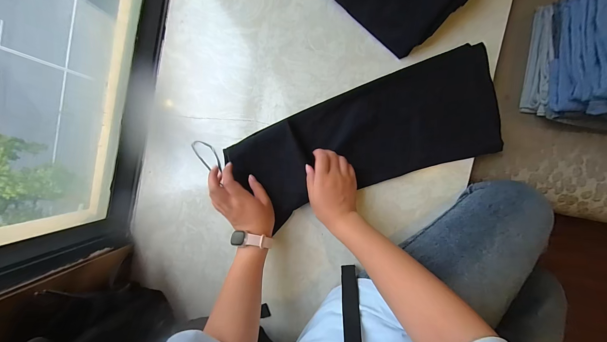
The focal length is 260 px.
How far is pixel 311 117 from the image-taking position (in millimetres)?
473

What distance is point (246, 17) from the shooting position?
0.483 m

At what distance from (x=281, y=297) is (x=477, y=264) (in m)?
0.329

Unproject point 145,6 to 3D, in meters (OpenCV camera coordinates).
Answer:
(-0.297, -0.309, 0.485)

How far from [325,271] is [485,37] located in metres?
0.489

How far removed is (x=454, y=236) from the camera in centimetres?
37.3

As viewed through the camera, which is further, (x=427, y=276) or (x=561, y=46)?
(x=561, y=46)

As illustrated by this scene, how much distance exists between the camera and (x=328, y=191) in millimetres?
392

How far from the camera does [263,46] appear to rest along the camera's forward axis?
18.80 inches

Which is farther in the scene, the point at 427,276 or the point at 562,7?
the point at 562,7

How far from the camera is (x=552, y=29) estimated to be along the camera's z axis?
0.428 metres

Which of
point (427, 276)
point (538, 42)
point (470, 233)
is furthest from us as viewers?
point (538, 42)

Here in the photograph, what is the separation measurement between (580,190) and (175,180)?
0.758 m

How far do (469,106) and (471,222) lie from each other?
20.0cm

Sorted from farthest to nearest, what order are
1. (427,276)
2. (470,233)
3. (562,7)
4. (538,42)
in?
(538,42) > (562,7) > (470,233) > (427,276)

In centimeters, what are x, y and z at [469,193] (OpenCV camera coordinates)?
(27.5, 3.7, 42.9)

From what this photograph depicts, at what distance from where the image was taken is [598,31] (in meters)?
0.360

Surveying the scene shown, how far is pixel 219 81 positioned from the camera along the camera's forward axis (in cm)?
48.7

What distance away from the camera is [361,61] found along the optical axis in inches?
17.91

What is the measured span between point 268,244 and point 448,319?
0.251m

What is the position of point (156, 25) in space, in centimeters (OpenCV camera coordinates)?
(-28.0, -27.6, 49.3)

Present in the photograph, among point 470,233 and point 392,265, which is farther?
point 470,233

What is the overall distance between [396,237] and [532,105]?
0.335m
